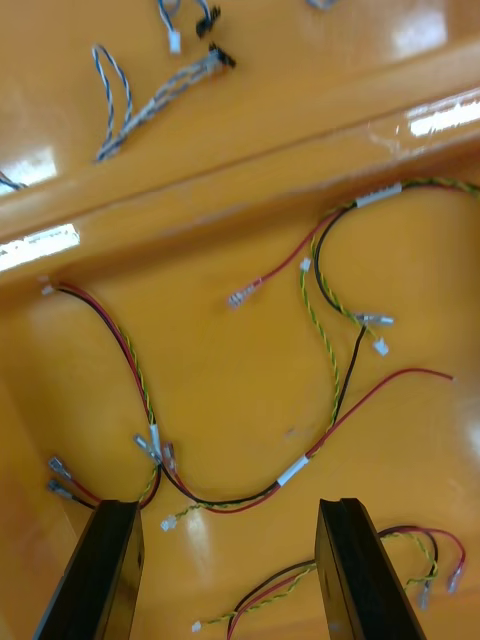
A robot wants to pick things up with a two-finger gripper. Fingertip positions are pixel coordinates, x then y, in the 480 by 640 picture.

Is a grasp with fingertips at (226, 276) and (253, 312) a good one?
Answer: Yes

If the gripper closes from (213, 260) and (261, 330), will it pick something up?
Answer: Yes

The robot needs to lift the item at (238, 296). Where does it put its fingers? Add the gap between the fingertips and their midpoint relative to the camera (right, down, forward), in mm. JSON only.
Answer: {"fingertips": [[231, 270], [256, 313]], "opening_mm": 27, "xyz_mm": [7, -15, 212]}

